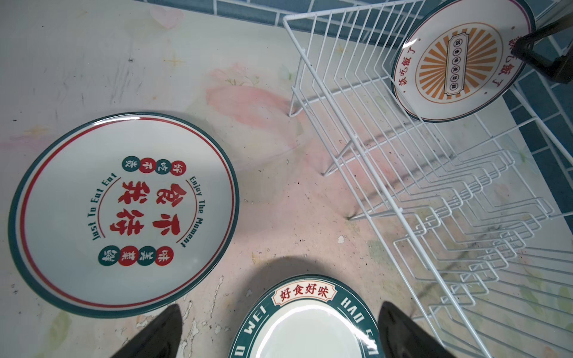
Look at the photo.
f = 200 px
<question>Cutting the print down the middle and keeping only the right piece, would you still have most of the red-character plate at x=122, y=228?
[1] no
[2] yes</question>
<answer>1</answer>
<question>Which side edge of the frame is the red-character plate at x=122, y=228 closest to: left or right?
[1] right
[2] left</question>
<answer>2</answer>
